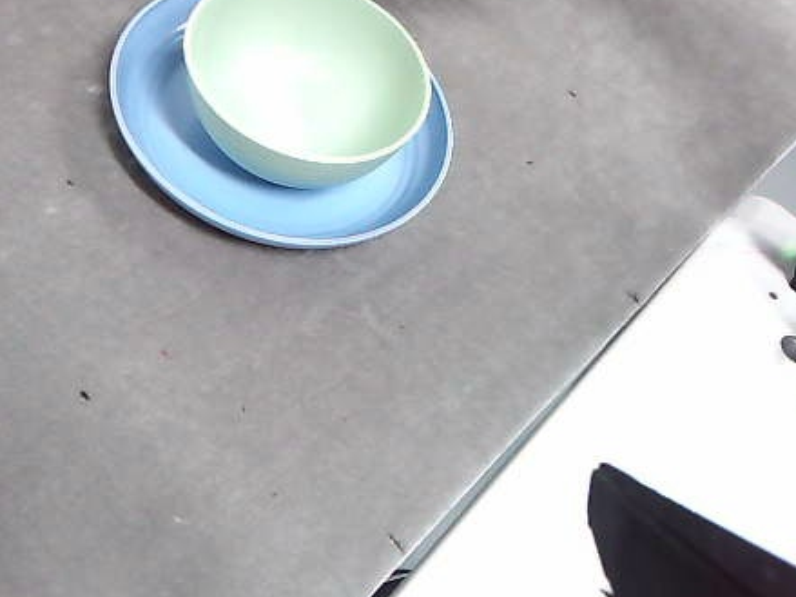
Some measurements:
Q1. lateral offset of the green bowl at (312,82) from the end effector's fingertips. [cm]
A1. 1.4 cm right

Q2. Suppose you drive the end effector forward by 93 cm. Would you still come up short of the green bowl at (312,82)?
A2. nope

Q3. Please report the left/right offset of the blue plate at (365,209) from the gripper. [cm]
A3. 4.3 cm right

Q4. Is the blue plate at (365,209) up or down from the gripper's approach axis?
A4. down

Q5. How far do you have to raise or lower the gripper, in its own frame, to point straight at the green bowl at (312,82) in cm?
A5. 1.6 cm up

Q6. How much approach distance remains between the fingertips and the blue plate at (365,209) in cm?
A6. 34.6 cm

